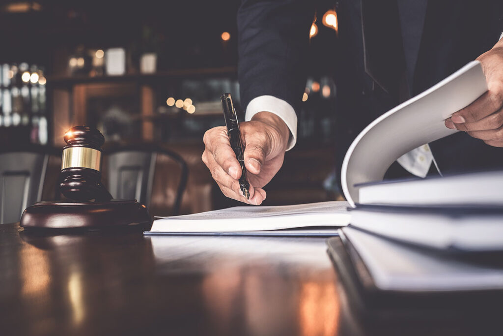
Between the open book at (x=354, y=169) and the black pen at (x=235, y=139), what's closest to the camera?
[a] the open book
[b] the black pen
[a] the open book
Is the curled page at (x=409, y=127) less than 0.8 m from the camera?
[a] No
[b] Yes
[b] Yes
For this image, determine the depth of pixel (x=471, y=251).
[a] 0.336 m
[b] 0.646 m
[c] 1.242 m
[d] 2.389 m
[a] 0.336 m
Tell me the distance from the viewpoint to pixel (x=445, y=67).
[a] 0.461 m
[b] 2.571 m
[c] 0.817 m
[d] 1.450 m
[c] 0.817 m
ok so pixel (x=472, y=215) and pixel (x=297, y=68), which one is further away from the camera in this shot
[a] pixel (x=472, y=215)
[b] pixel (x=297, y=68)
[b] pixel (x=297, y=68)
Report the point-to-point distance between the black pen at (x=235, y=139) and the open book at (x=354, y=169).
[a] 0.377 m
[b] 0.178 m
[b] 0.178 m
